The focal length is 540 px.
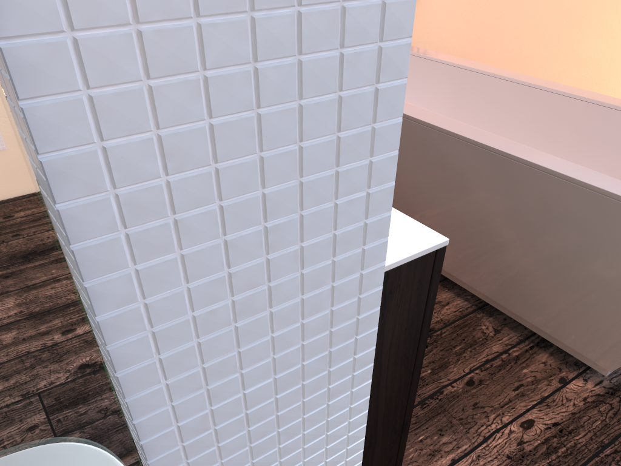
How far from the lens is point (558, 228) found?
1568 millimetres

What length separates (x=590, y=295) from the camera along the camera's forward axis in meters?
1.57

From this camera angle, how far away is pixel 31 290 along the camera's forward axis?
18 centimetres

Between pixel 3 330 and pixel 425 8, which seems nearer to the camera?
pixel 3 330

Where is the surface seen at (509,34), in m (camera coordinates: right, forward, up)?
(1.46, 3.94, 1.61)

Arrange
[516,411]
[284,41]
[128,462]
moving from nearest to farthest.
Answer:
[284,41], [128,462], [516,411]

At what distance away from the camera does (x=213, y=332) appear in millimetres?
270

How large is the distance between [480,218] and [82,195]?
1.75 meters

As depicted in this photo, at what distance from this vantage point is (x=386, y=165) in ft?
0.90

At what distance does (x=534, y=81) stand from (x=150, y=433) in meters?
2.38

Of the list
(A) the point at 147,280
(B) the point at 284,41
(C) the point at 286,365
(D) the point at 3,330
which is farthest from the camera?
(C) the point at 286,365

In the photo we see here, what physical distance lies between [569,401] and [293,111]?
5.76 ft

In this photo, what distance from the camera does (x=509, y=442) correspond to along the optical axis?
61.7 inches

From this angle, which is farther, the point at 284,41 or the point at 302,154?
the point at 302,154

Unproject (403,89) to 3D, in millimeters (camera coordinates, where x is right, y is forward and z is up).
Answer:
(44, 254, 78)

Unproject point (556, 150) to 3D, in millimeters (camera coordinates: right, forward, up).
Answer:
(1026, 2243, 433)

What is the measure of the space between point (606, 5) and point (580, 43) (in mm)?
265

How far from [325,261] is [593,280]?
1.49m

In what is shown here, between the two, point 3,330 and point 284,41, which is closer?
point 3,330

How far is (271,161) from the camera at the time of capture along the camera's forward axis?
9.1 inches

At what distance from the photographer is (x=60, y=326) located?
19 cm

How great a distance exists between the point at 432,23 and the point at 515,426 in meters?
3.79

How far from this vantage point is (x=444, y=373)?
1.78m
